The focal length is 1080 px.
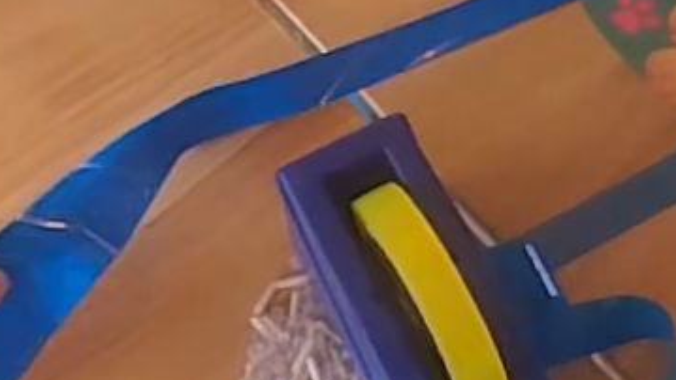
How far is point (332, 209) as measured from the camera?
1.567 ft

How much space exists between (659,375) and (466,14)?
0.777ft

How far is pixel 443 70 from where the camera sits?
609 mm

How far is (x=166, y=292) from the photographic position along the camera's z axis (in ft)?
1.888

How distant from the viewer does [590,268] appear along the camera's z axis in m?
0.550

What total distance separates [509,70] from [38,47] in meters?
0.271

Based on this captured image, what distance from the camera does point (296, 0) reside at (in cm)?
63.8

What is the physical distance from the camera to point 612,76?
1.936 feet

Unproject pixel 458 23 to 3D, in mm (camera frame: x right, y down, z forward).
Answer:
(70, -97, 619)

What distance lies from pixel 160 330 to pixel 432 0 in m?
0.237

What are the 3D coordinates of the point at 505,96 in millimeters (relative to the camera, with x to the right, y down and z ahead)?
(94, -52, 596)

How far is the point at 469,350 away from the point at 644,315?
5.05 inches

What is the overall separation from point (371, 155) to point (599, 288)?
0.489 ft

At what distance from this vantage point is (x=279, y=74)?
24.14 inches

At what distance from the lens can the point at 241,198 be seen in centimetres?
58.9

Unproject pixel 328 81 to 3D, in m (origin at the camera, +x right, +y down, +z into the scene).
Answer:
(-0.005, -0.061, 0.612)

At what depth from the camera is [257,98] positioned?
0.608 meters
